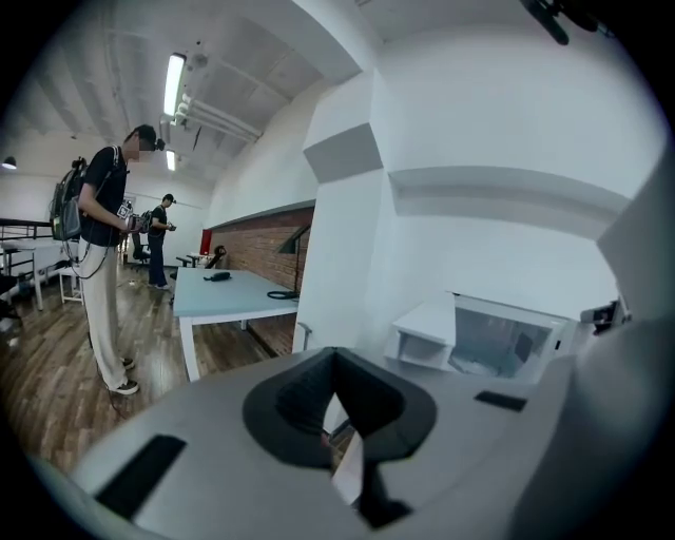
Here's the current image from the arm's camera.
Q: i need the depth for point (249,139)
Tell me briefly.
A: Around 1907 millimetres.
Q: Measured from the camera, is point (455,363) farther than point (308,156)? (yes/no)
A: no
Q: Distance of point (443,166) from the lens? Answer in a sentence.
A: Its depth is about 484 millimetres.
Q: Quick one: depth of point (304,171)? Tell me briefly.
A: About 1065 millimetres.
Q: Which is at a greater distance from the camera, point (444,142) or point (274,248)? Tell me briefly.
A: point (274,248)
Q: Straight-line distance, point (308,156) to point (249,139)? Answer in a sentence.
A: I get 2223 millimetres.
